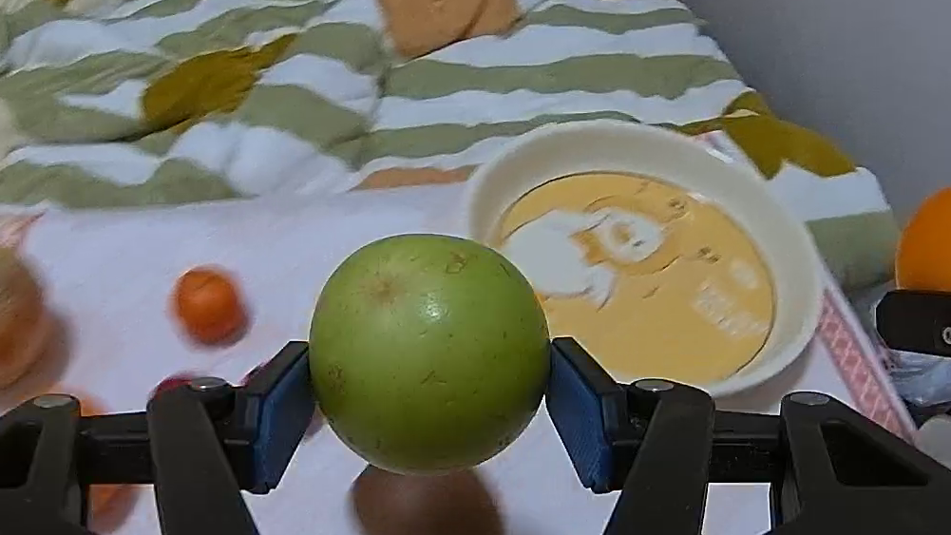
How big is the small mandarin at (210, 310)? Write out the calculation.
True size ≈ 3.9 cm
Endpoints: (190, 269), (226, 341)
Size in the image = √((226 - 190)² + (341 - 269)²) = 80 px
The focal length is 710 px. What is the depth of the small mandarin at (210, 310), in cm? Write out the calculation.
Depth = focal length × true size / size in the image = 710 × 3.9 / 80 = 34.6 cm
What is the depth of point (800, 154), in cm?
61.1
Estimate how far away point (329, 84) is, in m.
0.77
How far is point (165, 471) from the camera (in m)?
0.08
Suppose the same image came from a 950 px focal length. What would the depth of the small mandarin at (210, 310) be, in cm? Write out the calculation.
Depth = focal length × true size / size in the image = 950 × 3.9 / 80 = 46.3 cm
